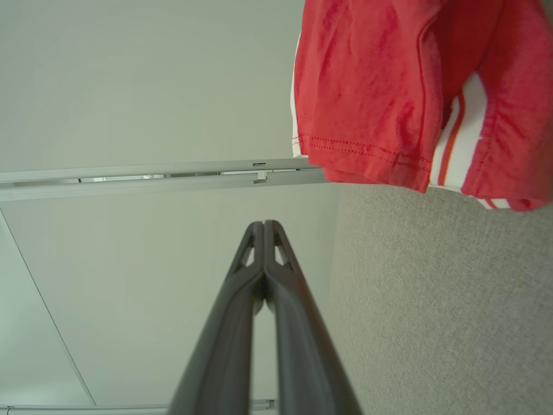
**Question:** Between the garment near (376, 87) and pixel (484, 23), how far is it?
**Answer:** Approx. 4.4 centimeters

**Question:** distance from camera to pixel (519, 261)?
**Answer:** Approx. 12.9 centimeters

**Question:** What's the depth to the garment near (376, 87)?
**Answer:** Approx. 13.6 centimeters

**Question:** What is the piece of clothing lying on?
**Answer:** It is lying on a grey, textured surface.

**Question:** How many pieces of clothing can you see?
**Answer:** Just one

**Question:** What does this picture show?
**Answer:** Your gripper is in front of a grey textured surface with a red garment with white stripes on it, beside pale flat panels.

